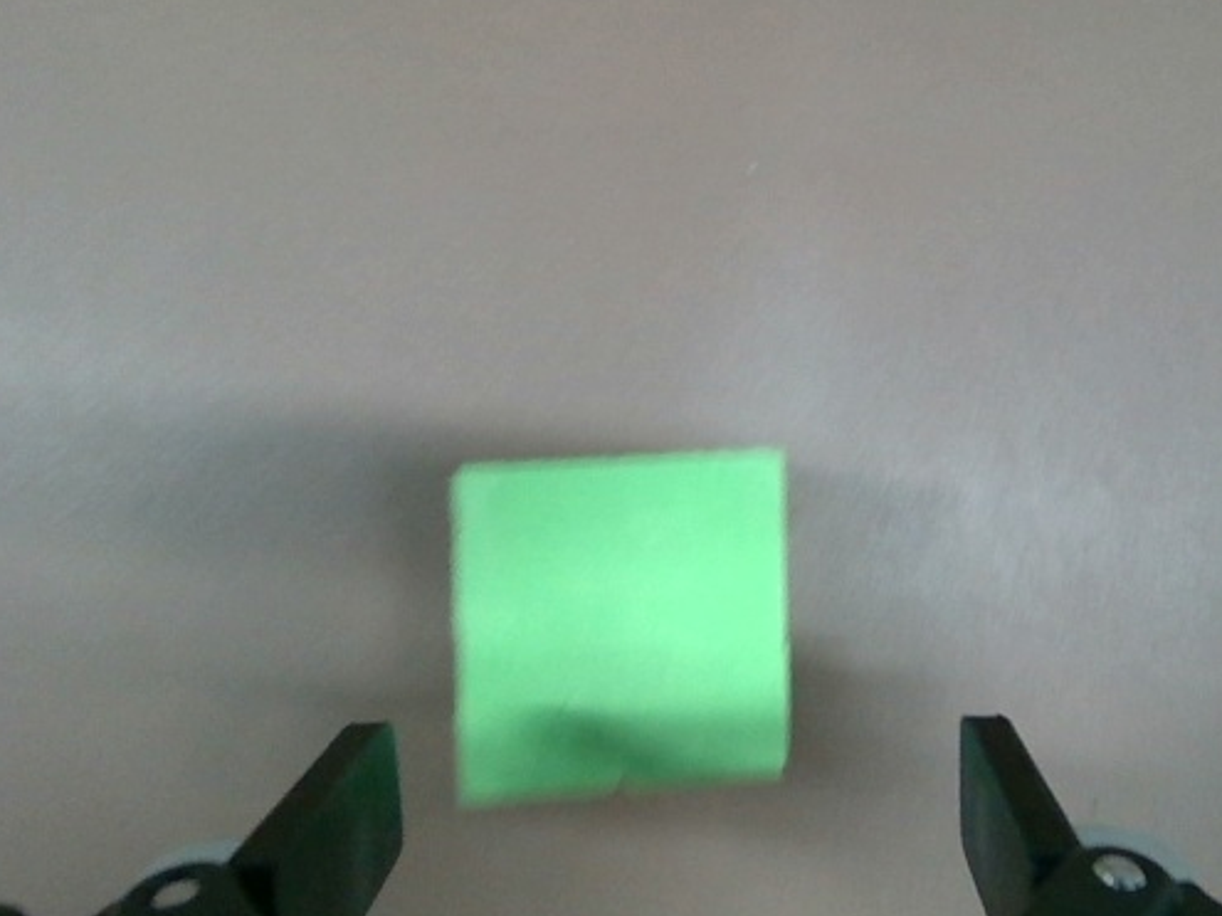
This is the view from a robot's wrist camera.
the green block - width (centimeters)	6.0
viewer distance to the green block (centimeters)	17.1
